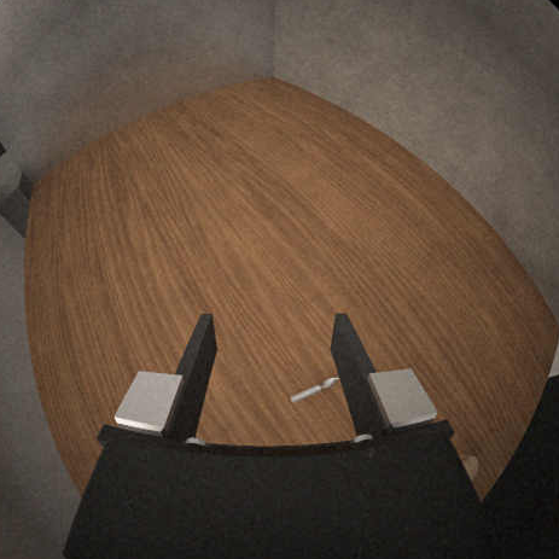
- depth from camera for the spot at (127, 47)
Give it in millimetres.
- 372 millimetres
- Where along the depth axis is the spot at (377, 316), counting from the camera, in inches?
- 12.6 inches
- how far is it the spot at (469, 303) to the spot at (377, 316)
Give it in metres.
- 0.189 metres
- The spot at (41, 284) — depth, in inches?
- 12.5 inches
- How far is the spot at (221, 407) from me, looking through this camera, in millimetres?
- 259 millimetres
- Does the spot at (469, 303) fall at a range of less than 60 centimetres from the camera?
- yep
